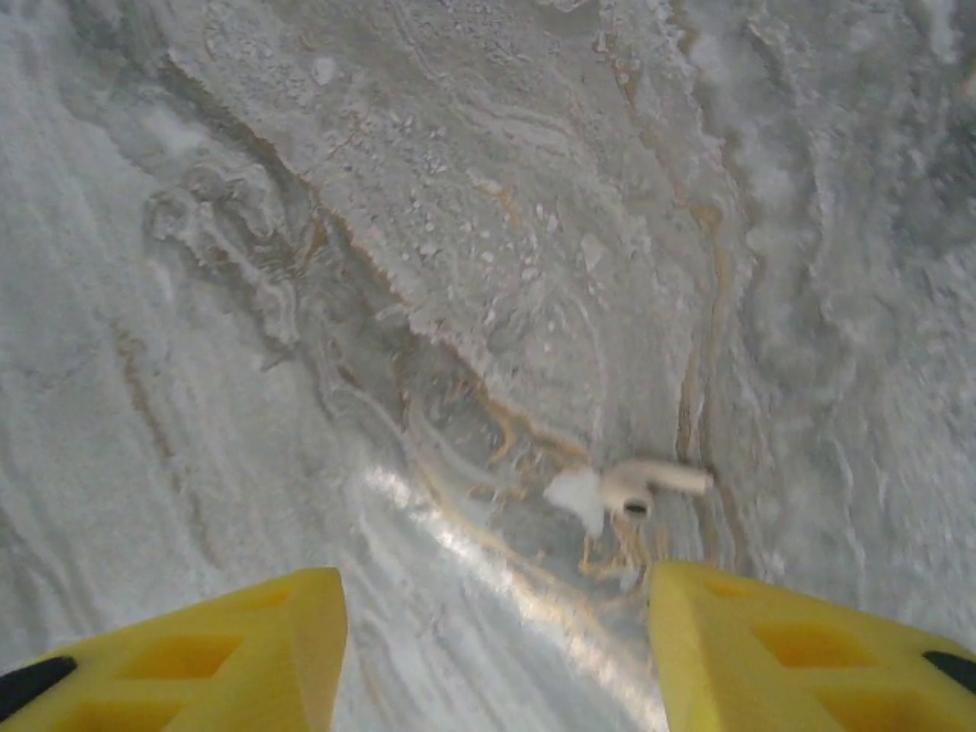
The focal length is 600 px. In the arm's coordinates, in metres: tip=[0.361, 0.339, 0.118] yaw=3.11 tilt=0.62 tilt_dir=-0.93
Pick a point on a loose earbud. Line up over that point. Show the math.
Loose earbud: pixel (626, 491)
Going straight down, the gripper lands at: (612, 499)
Gap right in the image ≈ 0.003 m
Gap up in the image ≈ 0.002 m
Image right, in the arm's axes = (cos(yaw), sin(yaw)) = (cos(3.11), sin(3.11)) = (-1.000, 0.032)
Image up, in the arm's axes = (-sin(yaw), cos(yaw)) = (-0.032, -1.000)
Move = gap right * image right + gap up * image up = 0.003 * (-1.000, 0.032) + 0.002 * (-0.032, -1.000) = (-0.003, -0.002) m
New position = tip + move = (0.361, 0.339) + (-0.003, -0.002) = (0.358, 0.337) m
Length of the move = sqrt((-0.003)^2 + (-0.002)^2) = 0.004 m
Lined up before the move (within 0.02 m)? 0.004 < 0.02, so yes
